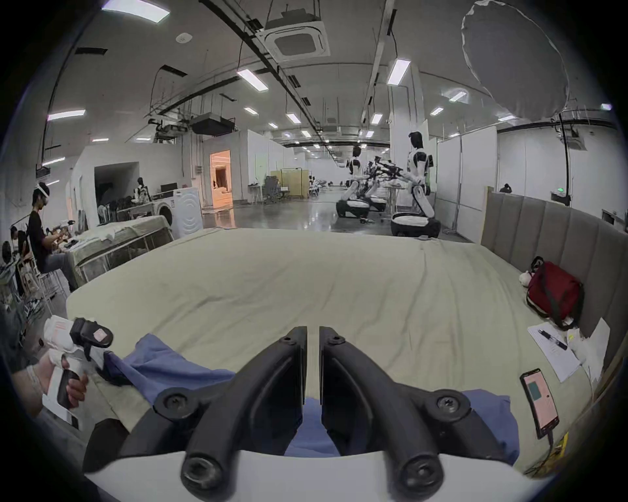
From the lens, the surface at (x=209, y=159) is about 253.8 in away.
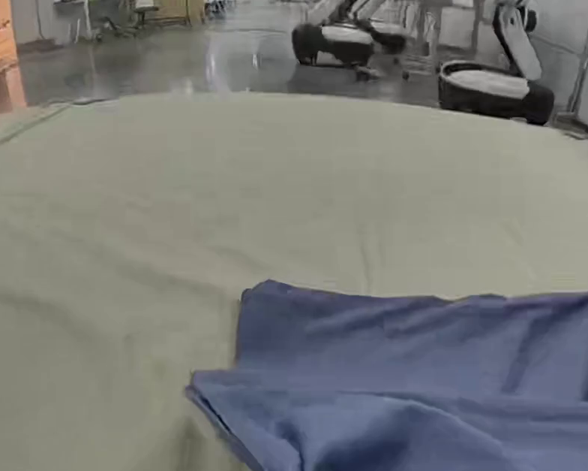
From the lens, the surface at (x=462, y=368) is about 11.5 in away.
